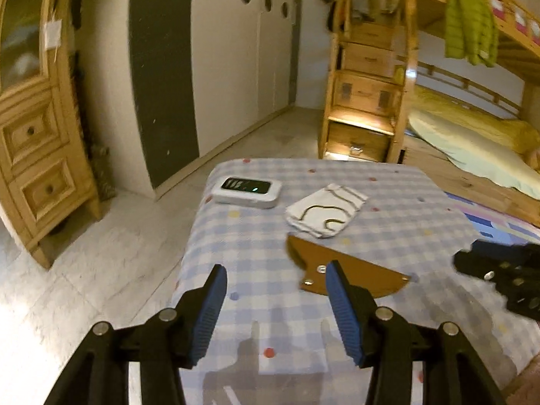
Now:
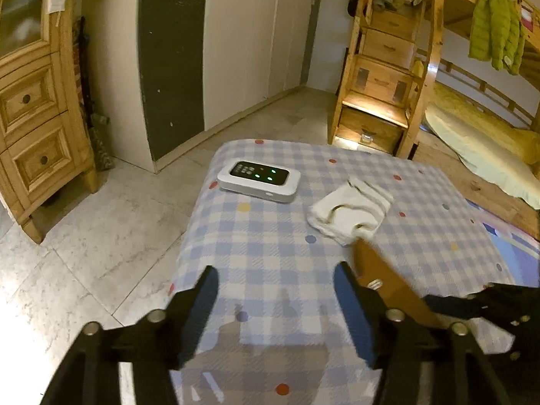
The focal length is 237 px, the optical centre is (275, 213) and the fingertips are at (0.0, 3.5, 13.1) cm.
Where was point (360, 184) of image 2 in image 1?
[334, 187]
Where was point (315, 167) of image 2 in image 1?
[296, 177]
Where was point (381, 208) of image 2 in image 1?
[353, 205]
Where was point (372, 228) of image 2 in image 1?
[343, 222]
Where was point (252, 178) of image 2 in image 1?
[240, 190]
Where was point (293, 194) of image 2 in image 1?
[274, 200]
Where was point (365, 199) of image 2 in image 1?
[338, 199]
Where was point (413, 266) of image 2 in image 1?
[385, 251]
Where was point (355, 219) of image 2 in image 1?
[327, 215]
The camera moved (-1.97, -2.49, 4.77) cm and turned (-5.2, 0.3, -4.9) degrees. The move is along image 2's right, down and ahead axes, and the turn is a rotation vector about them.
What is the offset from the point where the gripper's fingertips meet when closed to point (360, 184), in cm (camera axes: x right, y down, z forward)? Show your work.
Same point in image 1: (334, 187)
Lens distortion: too large to triangulate
Depth ≈ 30.7 cm
Right of the camera ≈ 11.6 cm
Down from the camera ≈ -4.0 cm
Offset = (right, down, depth) - fingertips = (11.6, -4.0, 30.7) - (0.0, 3.5, 13.1) = (11.6, -7.5, 17.6) cm
Would closing now pinch that exact spot? no
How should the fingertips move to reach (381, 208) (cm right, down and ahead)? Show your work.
Same point in image 1: (353, 205)
Lens distortion: too large to triangulate
Depth ≈ 27.1 cm
Right of the camera ≈ 13.0 cm
Down from the camera ≈ -0.6 cm
Offset = (right, down, depth) - fingertips = (13.0, -0.6, 27.1) - (0.0, 3.5, 13.1) = (13.0, -4.1, 14.0) cm
Would closing now pinch that exact spot? no
